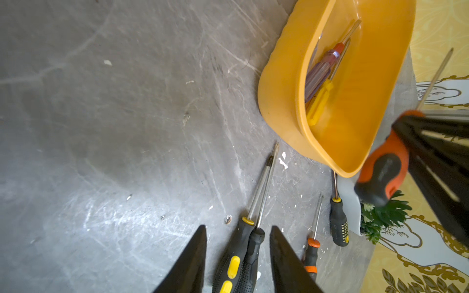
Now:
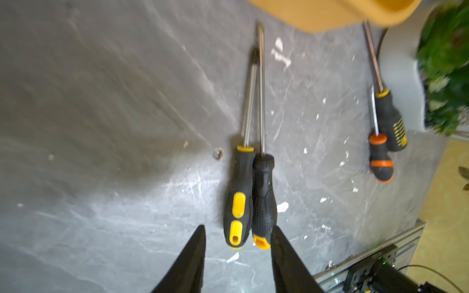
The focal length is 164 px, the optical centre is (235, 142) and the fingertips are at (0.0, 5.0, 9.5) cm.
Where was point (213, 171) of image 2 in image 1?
[219, 232]
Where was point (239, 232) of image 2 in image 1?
[228, 291]
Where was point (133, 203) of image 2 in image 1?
[159, 246]
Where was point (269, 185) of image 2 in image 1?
[257, 255]
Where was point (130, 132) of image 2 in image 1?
[182, 191]
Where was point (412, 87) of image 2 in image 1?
[354, 202]
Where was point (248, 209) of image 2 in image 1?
[239, 272]
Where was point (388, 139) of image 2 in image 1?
[337, 235]
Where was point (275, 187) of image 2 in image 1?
[258, 257]
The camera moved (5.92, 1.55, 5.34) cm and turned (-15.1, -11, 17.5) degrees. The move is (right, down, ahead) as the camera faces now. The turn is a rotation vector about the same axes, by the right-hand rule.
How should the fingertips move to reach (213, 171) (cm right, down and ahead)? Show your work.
Match in image 1: (219, 232)
Lens distortion: small
Corrected for the turn = (219, 232) rotated by (15.1, 11, -17.5) degrees = (270, 179)
Parallax in x = 270 - 213 = 57 px
Pixels from centre = 270 - 235 = 35 px
Depth = (focal length * move right - pixels from centre * move ahead) / parallax = (164 * 5.92 - 35 * 5.34) / 57 = (970.88 - 186.9) / 57 = 783.98 / 57 = 13.8 cm
Right of the camera = (x - centre x) * depth / focal length = (213 - 235) * 13.8 / 164 = -1.9 cm
Down from the camera = (y - centre y) * depth / focal length = (171 - 142) * 13.8 / 164 = 2.4 cm
Offset = (right, down, depth) - fingertips = (-1.9, 2.4, 13.8) - (0.0, 5.0, 9.5) = (-1.9, -2.6, 4.3) cm
Would the fingertips close on that exact spot? no
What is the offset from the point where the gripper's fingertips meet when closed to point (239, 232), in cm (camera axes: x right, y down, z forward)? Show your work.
Match in image 1: (228, 291)
Lens distortion: small
Corrected for the turn = (228, 291) rotated by (15.1, 11, -17.5) degrees = (291, 222)
Parallax in x = 291 - 239 = 52 px
Pixels from centre = 291 - 235 = 56 px
Depth = (focal length * move right - pixels from centre * move ahead) / parallax = (164 * 5.92 - 56 * 5.34) / 52 = (970.88 - 299.04) / 52 = 671.84 / 52 = 12.9 cm
Right of the camera ≈ 0.3 cm
Down from the camera ≈ 6.6 cm
Offset = (right, down, depth) - fingertips = (0.3, 6.6, 12.9) - (0.0, 5.0, 9.5) = (0.3, 1.6, 3.4) cm
Would the fingertips close on that exact spot? no
